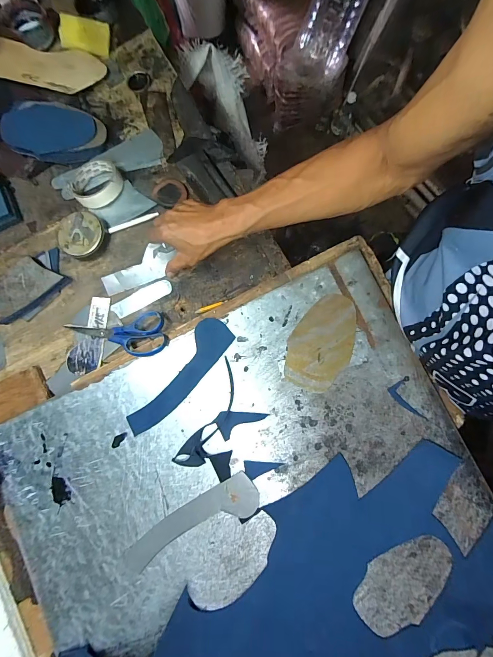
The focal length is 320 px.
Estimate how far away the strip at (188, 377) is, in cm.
47.3
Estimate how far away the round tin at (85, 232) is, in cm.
51.9
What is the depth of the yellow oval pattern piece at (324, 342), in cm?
46.3
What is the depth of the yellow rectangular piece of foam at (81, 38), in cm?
58.9
